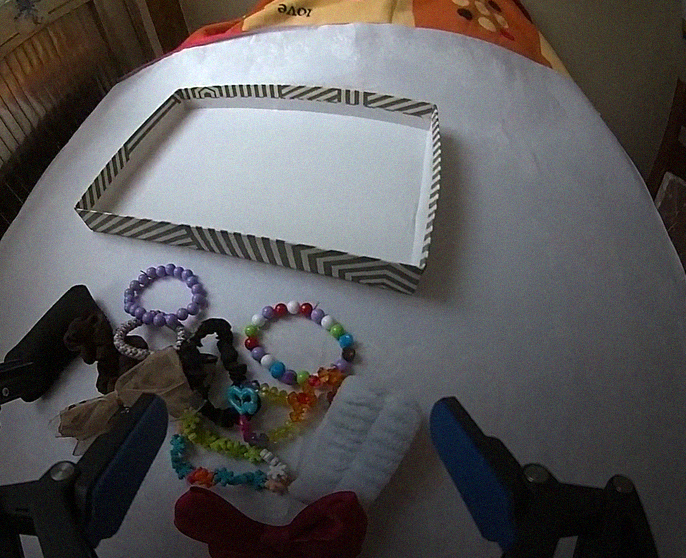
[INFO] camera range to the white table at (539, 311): 254 mm
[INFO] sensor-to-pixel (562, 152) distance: 364 mm
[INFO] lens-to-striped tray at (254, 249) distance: 252 mm
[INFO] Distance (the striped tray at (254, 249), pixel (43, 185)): 373 mm
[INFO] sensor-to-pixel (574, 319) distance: 251 mm
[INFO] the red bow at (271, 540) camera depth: 145 mm
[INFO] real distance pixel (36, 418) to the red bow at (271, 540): 225 mm
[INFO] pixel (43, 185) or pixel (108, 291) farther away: pixel (43, 185)
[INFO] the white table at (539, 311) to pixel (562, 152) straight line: 251 mm
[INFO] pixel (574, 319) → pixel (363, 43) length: 410 mm
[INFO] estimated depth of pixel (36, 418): 189 mm
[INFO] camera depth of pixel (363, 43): 395 mm
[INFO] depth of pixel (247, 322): 244 mm
